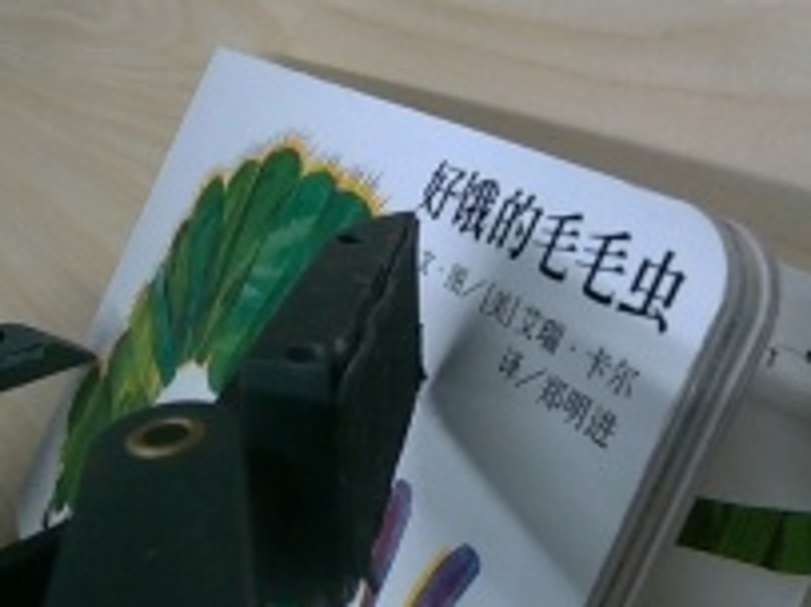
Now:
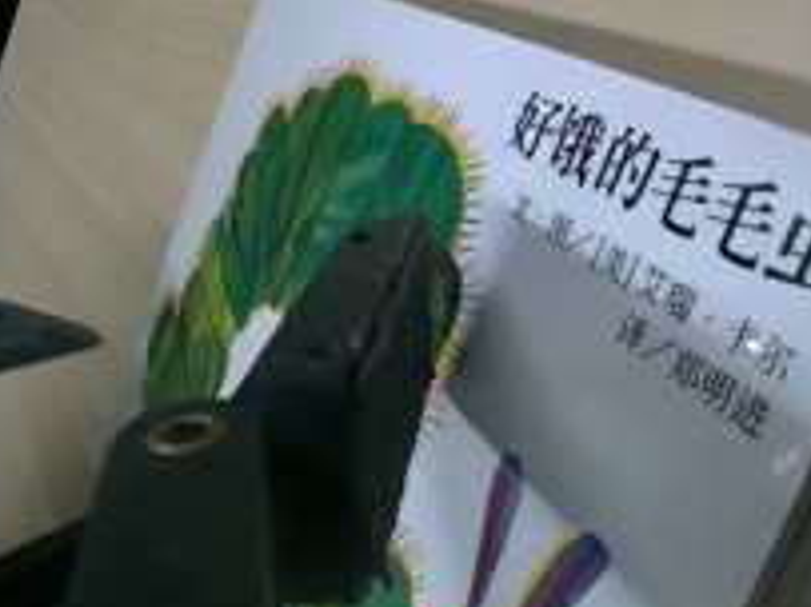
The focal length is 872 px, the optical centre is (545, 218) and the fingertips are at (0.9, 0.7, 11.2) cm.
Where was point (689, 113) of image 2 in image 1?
[569, 178]
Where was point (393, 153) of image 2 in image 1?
[319, 217]
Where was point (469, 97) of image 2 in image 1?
[387, 167]
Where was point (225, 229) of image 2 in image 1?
[157, 292]
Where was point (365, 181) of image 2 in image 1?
[292, 243]
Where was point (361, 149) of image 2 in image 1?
[290, 215]
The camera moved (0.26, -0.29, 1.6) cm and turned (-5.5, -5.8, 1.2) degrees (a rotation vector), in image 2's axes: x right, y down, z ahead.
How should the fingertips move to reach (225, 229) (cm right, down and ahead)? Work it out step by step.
In image 1: (157, 292)
Lens distortion: small
With the camera's turn undone = (157, 292) rotated by (5.5, 5.8, -1.2) degrees = (260, 214)
Disparity in x = 260 - 225 = 35 px
Pixels from centre = 260 - 545 = -285 px
Depth = (focal length × move right - pixels from centre × move ahead) / disparity = (872 × 0.26 - (-285) × 1.6) / 35 = (226.72 - (-456)) / 35 = 682.72 / 35 = 19.5 cm
Right of the camera = (x - centre x) × depth / focal length = (225 - 545) × 19.5 / 872 = -7.2 cm
Down from the camera = (y - centre y) × depth / focal length = (229 - 218) × 19.5 / 872 = 0.2 cm
Offset = (right, down, depth) - fingertips = (-7.2, 0.2, 19.5) - (0.9, 0.7, 11.2) = (-8.1, -0.5, 8.3) cm
If I closed now, would that point be between the fingertips? no
